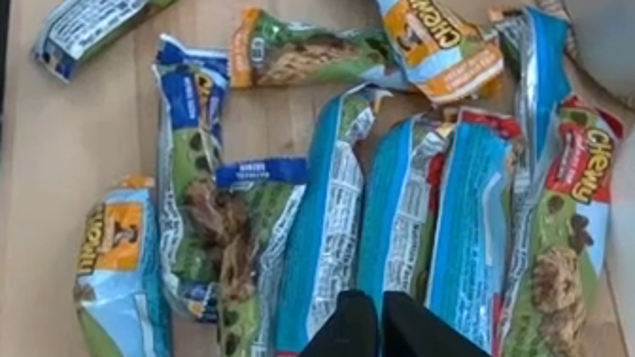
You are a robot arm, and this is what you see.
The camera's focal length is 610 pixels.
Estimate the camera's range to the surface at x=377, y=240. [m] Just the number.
0.255
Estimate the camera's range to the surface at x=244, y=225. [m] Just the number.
0.245
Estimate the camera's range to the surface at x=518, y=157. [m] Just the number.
0.276
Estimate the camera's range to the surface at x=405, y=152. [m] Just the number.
0.265
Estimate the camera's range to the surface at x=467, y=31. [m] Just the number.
0.284
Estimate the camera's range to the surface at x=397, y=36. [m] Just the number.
0.290
